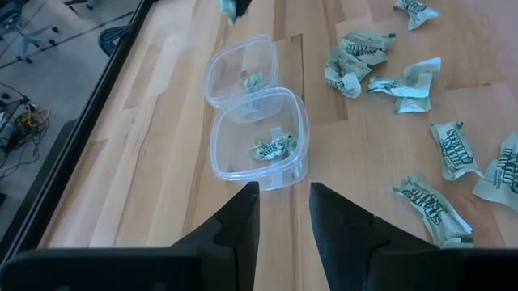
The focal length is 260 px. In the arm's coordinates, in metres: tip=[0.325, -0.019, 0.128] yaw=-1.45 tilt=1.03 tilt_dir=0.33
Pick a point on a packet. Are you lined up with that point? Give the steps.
Packet: pixel (447, 225)
Spot straight below the gripper: (328, 263)
Error right in the picture ~ 0.085 m
Error up in the picture ~ 0.014 m
Picture right, in the arm's axes = (cos(yaw), sin(yaw)) = (cos(-1.45), sin(-1.45)) = (0.121, -0.993)
Picture up, in the arm's axes = (-sin(yaw), cos(yaw)) = (0.993, 0.121)
Move = error right * picture right + error up * picture up = 0.085 * (0.121, -0.993) + 0.014 * (0.993, 0.121) = (0.024, -0.083) m
Target = tip + move = (0.325, -0.019) + (0.024, -0.083) = (0.349, -0.102) m
Length of the move = sqrt(0.024**2 + (-0.083)**2) = 0.086 m
Lined up (within 0.02 m)? 0.086 >= 0.02, so no
